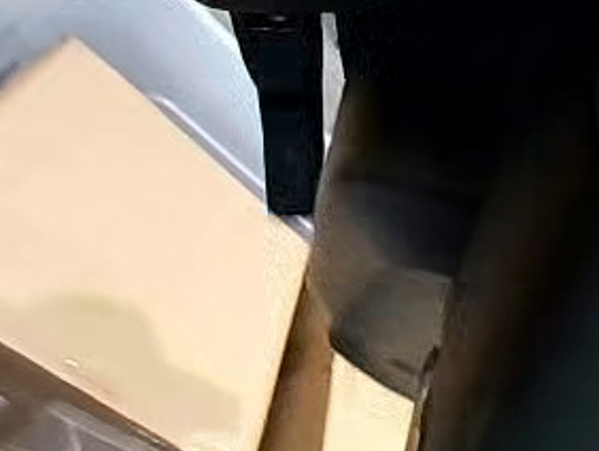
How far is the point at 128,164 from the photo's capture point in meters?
0.460

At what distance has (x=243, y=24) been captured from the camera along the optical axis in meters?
0.105

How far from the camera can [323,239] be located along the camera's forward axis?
11.0 centimetres

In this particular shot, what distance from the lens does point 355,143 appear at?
95mm

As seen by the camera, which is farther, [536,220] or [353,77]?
[353,77]

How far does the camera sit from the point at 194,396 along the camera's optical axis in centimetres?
43.5

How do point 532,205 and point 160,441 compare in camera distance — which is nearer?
point 532,205

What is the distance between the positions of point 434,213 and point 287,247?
1.443ft

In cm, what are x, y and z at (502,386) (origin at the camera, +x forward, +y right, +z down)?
(7.7, 2.4, 1.9)

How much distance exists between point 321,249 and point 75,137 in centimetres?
36.4

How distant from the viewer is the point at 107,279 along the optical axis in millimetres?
425

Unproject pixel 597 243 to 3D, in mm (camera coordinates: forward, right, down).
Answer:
(57, 28, 2)

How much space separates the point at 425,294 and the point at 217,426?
1.180 ft

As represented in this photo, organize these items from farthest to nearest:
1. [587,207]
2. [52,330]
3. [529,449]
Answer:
[52,330], [529,449], [587,207]

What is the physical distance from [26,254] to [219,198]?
0.141 metres

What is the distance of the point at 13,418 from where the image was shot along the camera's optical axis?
414 mm

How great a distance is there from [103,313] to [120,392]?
46mm

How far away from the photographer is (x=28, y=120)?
42.4 centimetres

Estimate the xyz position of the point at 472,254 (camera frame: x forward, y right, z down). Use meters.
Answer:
(0.082, 0.022, 0.004)

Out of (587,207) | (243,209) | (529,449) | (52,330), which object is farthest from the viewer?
(243,209)

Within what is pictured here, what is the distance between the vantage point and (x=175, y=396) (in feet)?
1.398

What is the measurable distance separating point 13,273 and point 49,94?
11.8cm

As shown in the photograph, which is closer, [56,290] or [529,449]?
[529,449]
